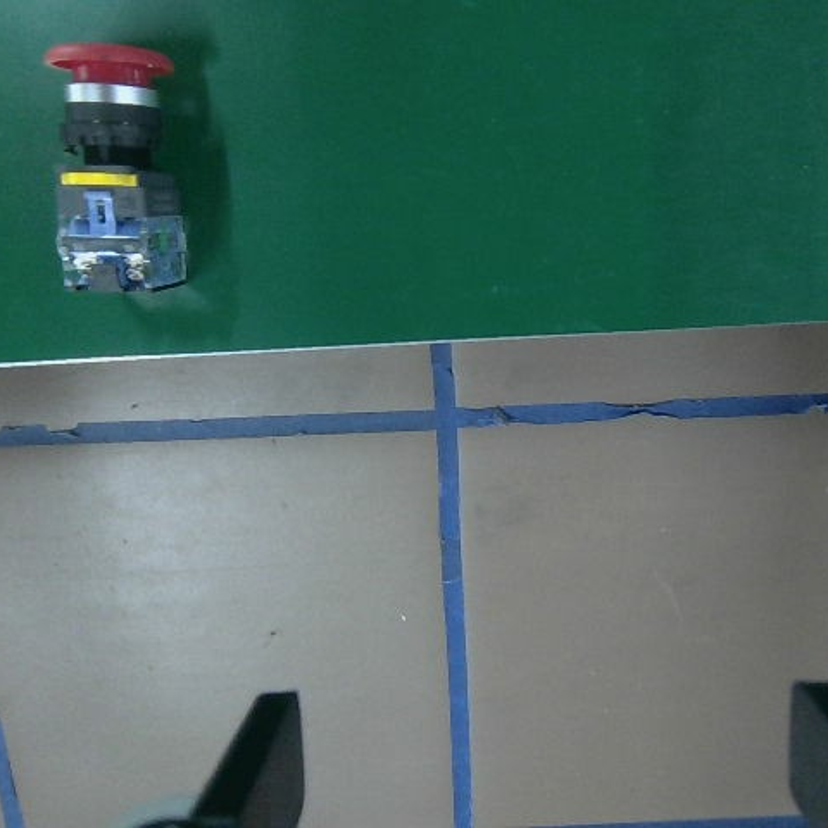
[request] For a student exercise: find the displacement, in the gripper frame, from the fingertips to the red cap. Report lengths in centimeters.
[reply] left: 13.9 centimeters; up: 16.4 centimeters; forward: 11.4 centimeters
